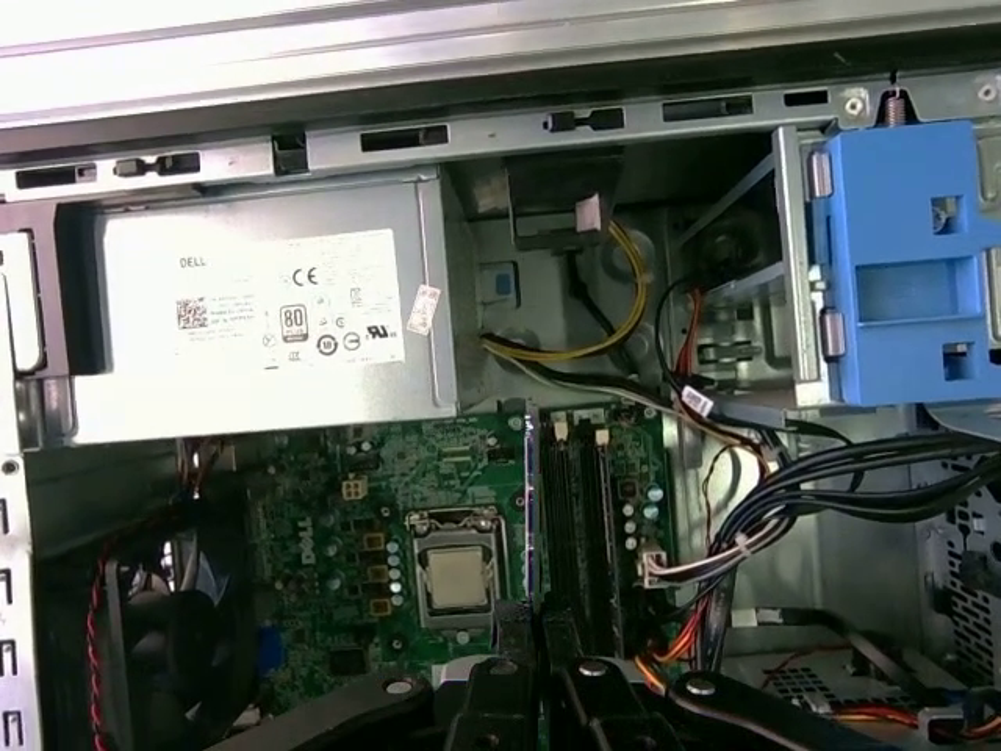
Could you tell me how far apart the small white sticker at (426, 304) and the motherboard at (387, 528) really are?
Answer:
7.2 inches
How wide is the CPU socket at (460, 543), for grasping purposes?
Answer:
1.9 inches
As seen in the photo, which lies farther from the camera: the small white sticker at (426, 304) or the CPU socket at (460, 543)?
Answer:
The CPU socket
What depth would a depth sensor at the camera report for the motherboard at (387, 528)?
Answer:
13.5 inches
